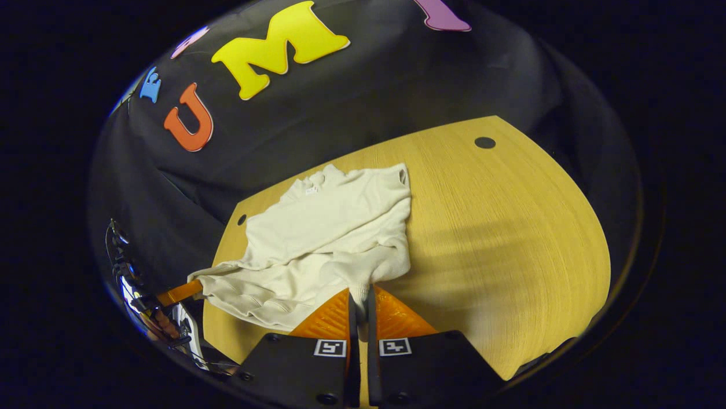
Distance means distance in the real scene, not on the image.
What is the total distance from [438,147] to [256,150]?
574mm

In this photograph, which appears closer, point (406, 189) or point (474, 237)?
point (474, 237)

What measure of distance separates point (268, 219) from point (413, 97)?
55.2 centimetres

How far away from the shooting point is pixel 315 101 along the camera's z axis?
0.42m

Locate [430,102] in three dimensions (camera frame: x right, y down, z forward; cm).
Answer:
(19.3, -33.4, 43.3)

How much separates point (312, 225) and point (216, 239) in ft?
2.60

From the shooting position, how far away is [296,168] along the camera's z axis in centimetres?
61.9

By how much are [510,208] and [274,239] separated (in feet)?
1.67

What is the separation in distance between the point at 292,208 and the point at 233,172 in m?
0.39

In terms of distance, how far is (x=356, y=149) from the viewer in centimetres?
56.6

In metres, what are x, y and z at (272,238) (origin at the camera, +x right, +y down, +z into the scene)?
(-0.220, 0.094, 0.409)

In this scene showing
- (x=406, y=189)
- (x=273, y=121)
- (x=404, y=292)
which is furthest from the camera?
(x=273, y=121)

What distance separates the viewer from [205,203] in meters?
0.73

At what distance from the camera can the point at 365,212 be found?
0.36 metres

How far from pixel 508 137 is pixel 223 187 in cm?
107.1

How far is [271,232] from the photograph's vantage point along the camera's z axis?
1.390 feet

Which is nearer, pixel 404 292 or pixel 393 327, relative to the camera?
pixel 393 327

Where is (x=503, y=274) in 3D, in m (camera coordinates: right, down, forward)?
(0.208, 0.115, 0.197)

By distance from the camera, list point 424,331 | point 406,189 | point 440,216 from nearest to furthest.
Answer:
point 424,331 < point 440,216 < point 406,189

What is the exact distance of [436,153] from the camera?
423 mm

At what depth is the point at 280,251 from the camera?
376 mm

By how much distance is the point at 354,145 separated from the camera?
55.3cm

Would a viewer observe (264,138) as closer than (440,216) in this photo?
No
